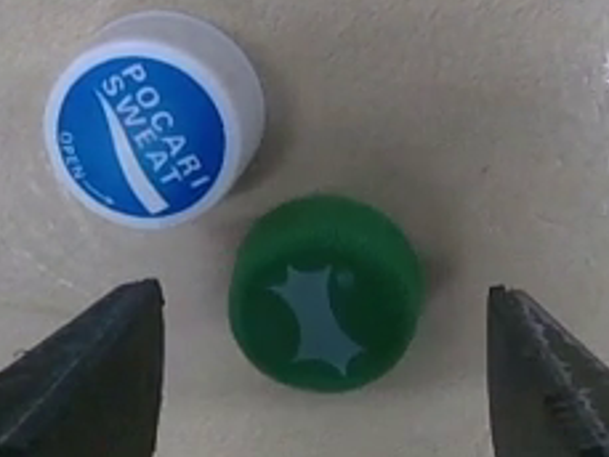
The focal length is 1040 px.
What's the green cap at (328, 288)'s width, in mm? 29 mm
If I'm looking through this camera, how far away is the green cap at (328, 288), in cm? 15.3 cm
